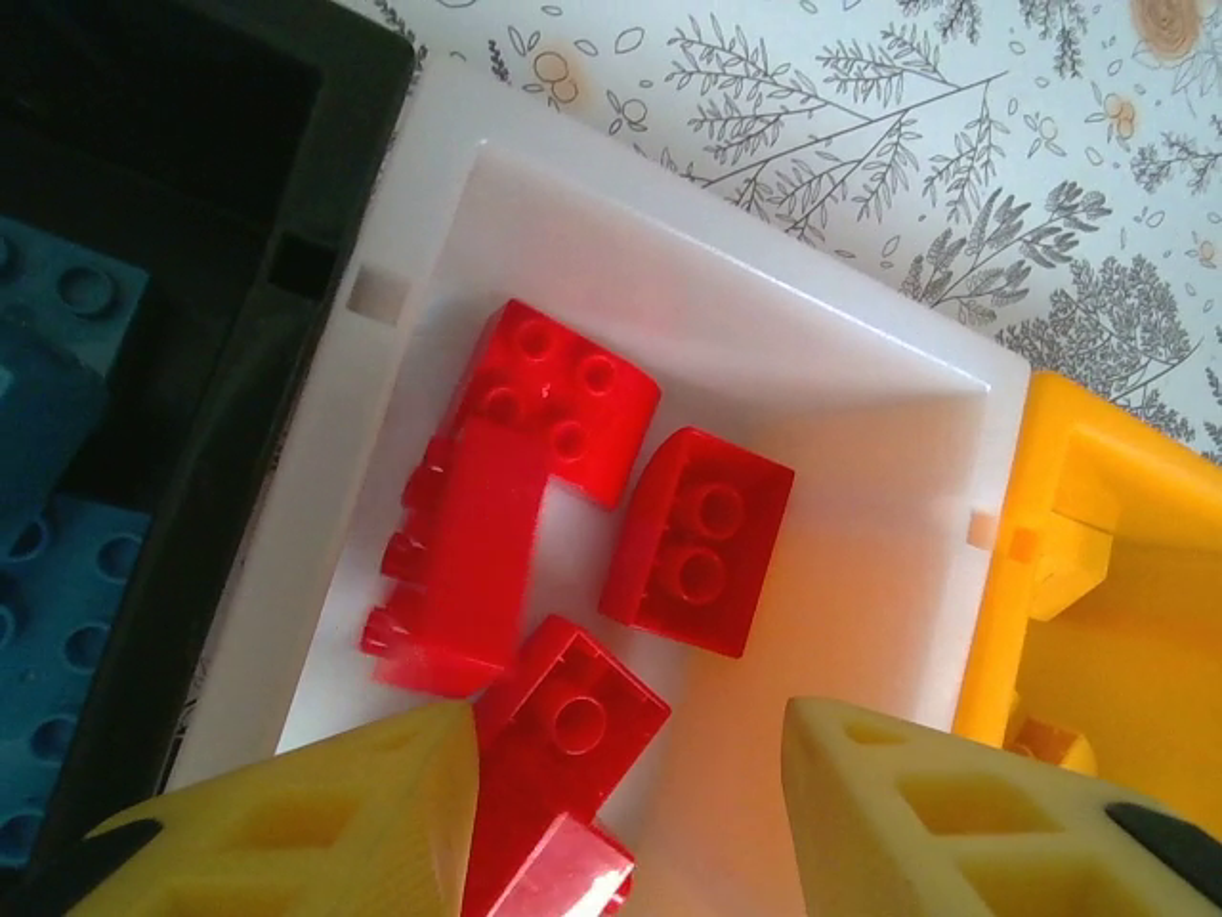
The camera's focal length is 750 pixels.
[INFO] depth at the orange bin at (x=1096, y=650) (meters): 0.225
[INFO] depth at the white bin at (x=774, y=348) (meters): 0.147
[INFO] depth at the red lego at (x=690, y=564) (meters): 0.176
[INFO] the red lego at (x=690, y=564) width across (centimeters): 3.6
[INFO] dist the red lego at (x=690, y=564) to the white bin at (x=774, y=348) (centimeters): 5.6
